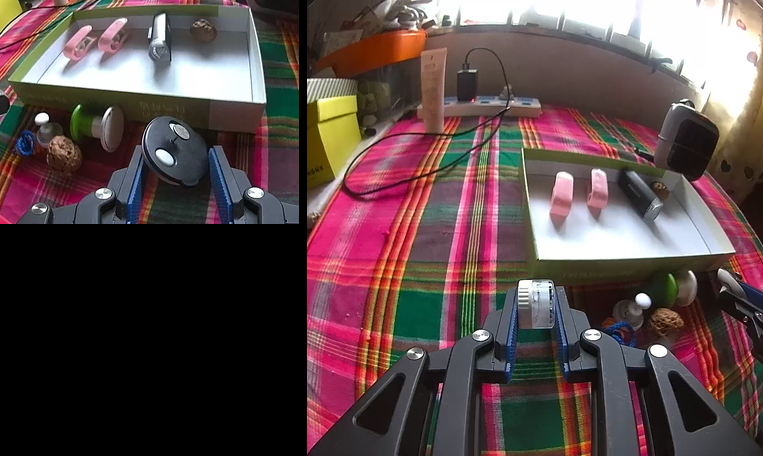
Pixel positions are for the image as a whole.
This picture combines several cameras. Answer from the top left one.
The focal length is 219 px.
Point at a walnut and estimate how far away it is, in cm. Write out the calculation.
Location: (204, 30)
Edge pixels: (193, 23), (213, 40)
Apparent size = √((213 - 193)² + (40 - 23)²) = 26 px
Physical size ≈ 2.9 cm
Depth = focal length · physical size / apparent size = 219 · 2.9 / 26 = 24.4 cm
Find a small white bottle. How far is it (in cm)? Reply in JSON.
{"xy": [45, 130], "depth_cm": 15.6}
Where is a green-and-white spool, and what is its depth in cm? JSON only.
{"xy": [93, 125], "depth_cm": 15.1}
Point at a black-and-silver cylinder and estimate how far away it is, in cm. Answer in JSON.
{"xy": [160, 40], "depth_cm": 20.8}
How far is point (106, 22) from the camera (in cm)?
27.6
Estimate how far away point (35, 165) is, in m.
0.155
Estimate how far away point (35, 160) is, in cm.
15.7
